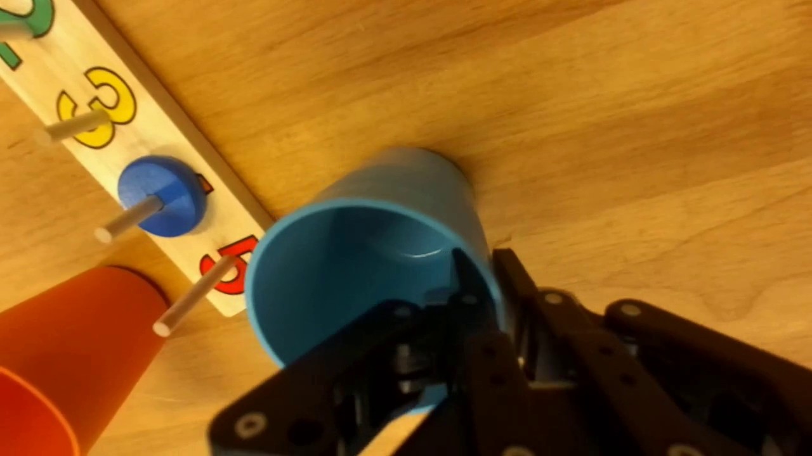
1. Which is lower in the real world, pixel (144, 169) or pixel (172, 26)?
pixel (172, 26)
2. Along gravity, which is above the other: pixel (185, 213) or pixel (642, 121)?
pixel (185, 213)
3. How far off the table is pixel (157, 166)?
around 22 mm
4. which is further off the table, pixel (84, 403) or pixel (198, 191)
pixel (84, 403)
